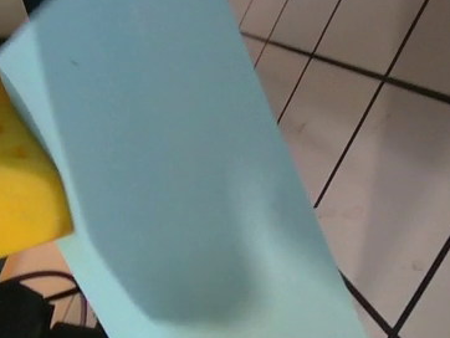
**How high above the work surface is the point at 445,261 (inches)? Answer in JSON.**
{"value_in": 0.0}

